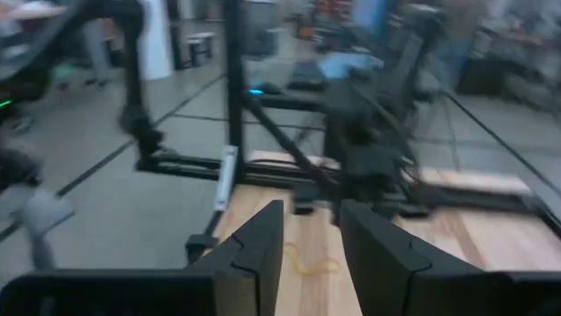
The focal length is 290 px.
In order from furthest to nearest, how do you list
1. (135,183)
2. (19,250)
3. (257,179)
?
(135,183), (19,250), (257,179)

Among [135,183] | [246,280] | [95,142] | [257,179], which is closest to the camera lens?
[246,280]

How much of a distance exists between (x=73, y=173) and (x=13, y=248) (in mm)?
781

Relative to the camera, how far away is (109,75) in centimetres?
418.4

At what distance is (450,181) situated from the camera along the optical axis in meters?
0.768

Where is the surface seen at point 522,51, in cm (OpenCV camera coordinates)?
(348.3, -152.8, 411.4)

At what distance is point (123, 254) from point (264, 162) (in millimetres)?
1233

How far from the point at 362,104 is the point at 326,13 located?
4.445m

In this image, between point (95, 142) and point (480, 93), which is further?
point (480, 93)

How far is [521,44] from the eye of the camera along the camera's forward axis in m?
4.095

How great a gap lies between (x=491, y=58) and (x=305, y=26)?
8.989 ft

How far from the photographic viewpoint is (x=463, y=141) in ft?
9.930

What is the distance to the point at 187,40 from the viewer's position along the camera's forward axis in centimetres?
496.0

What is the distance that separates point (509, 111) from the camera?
384.8cm

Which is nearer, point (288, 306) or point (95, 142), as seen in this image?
point (288, 306)

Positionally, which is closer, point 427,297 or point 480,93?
point 427,297

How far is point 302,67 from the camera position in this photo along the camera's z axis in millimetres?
1491

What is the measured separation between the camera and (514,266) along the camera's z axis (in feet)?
1.782

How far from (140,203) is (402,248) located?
2.169 m

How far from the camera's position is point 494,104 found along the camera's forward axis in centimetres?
405.4

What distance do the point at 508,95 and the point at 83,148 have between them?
5540 millimetres

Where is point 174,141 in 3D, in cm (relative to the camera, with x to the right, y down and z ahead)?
(-100.5, -15.2, 276.7)

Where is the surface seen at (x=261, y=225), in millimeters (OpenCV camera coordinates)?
(-5, 19, 81)
